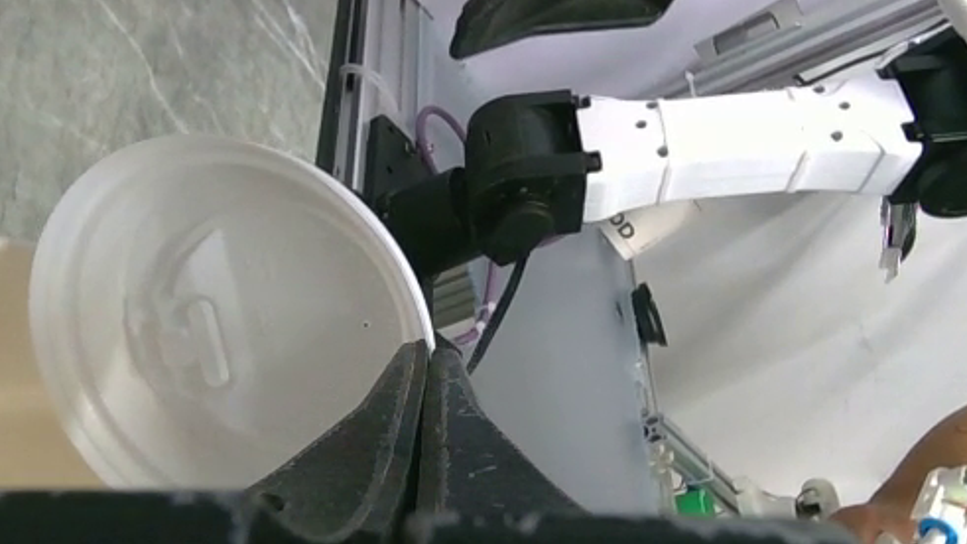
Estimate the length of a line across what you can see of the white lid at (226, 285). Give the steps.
Physical size ≈ 7.6 cm
Edges: (59, 411), (349, 194)
Size in pixels = √((349 − 59)² + (411 − 194)²) = 362 px
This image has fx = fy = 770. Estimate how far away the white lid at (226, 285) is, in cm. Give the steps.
Distance = focal length × physical size / size in pixels = 770 × 7.6 / 362 = 16.2 cm
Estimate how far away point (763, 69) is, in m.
0.764
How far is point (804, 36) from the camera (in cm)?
74.8
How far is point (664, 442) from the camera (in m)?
0.874
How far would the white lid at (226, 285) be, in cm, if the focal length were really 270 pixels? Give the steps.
Distance = focal length × physical size / size in pixels = 270 × 7.6 / 362 = 5.7 cm
